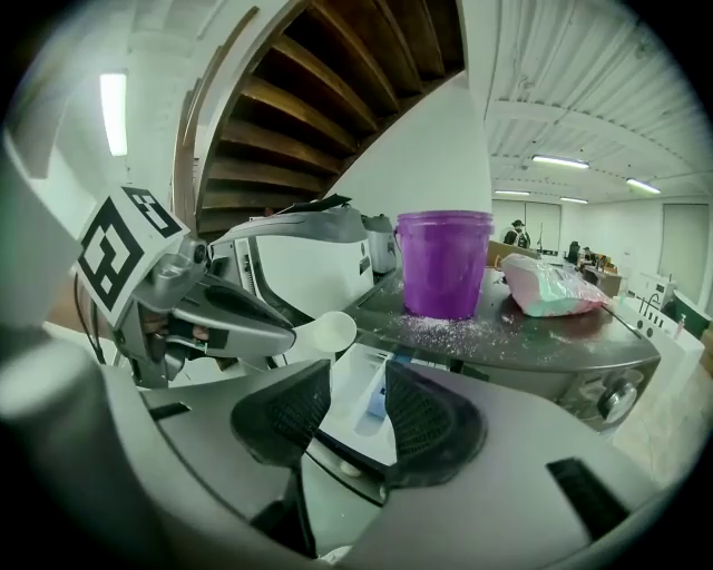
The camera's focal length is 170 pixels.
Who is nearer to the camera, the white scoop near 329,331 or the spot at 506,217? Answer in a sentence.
Out of the white scoop near 329,331 and the spot at 506,217, closest to the camera is the white scoop near 329,331.
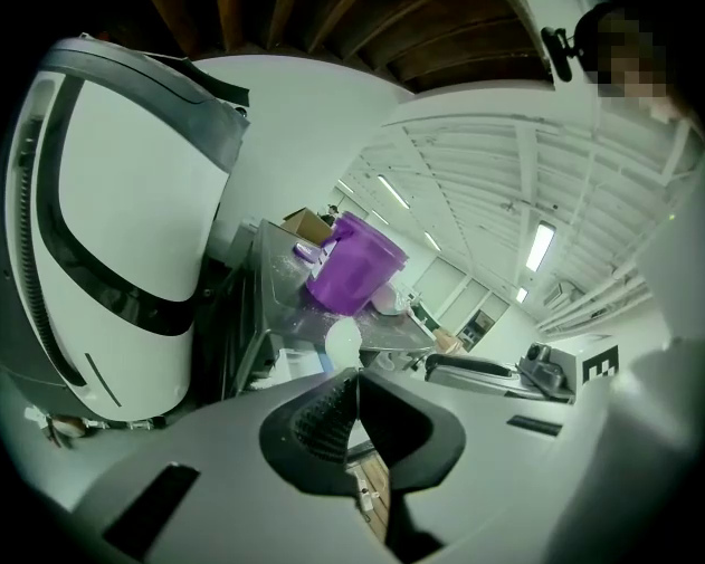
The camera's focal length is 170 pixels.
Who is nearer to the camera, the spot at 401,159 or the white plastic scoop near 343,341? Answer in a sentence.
Out of the spot at 401,159 and the white plastic scoop near 343,341, closest to the camera is the white plastic scoop near 343,341.
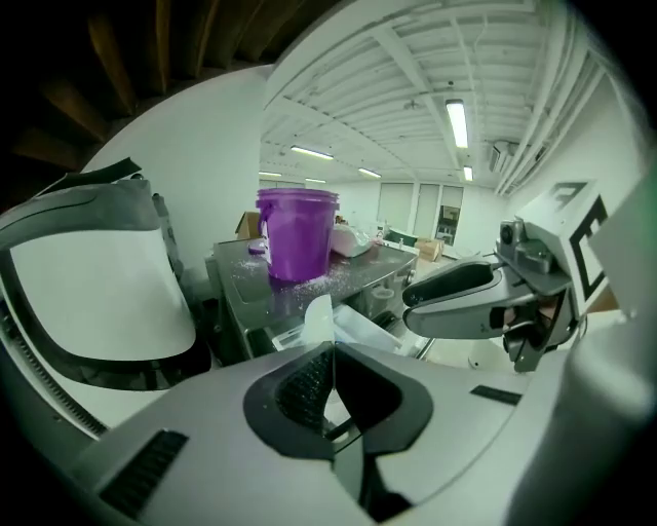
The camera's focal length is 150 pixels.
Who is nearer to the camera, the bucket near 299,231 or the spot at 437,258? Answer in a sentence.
Out of the bucket near 299,231 and the spot at 437,258, closest to the camera is the bucket near 299,231.
